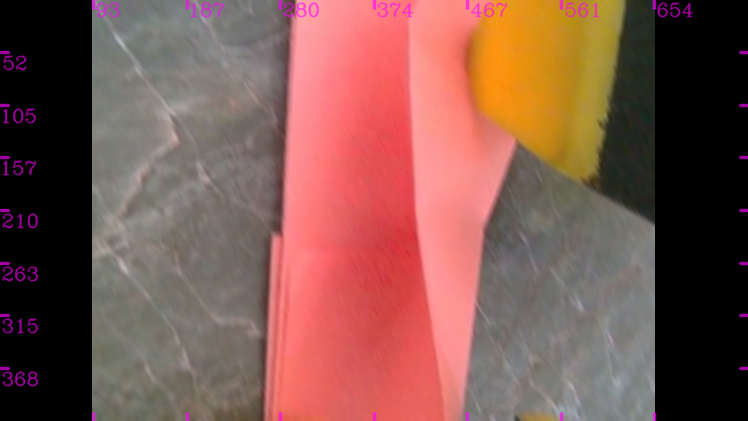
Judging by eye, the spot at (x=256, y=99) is 10.0 centimetres from the camera.
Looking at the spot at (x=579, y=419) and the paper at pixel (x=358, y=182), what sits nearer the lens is the paper at pixel (x=358, y=182).
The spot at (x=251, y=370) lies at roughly 9.4 centimetres from the camera.
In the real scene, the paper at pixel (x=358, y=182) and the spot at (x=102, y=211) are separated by 4.5 centimetres, point to point.
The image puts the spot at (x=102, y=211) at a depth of 8.3 centimetres.
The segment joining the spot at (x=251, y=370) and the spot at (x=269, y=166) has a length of 3.6 centimetres.
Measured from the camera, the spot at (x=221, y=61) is 9.7 centimetres away.
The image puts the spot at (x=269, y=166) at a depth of 10.0 centimetres.
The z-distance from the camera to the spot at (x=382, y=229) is 11.0 centimetres.
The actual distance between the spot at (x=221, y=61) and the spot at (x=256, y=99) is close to 0.8 centimetres.
